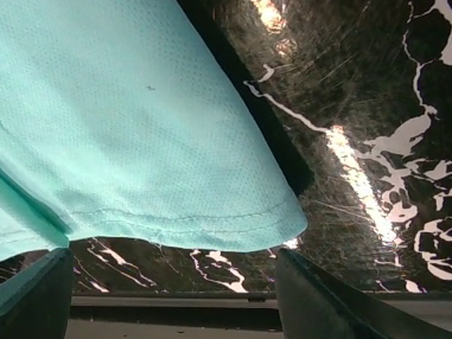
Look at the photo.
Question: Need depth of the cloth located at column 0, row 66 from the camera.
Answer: 15.9cm

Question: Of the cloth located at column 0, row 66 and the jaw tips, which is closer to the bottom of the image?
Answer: The jaw tips

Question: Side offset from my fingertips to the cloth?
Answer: Left 5.9cm

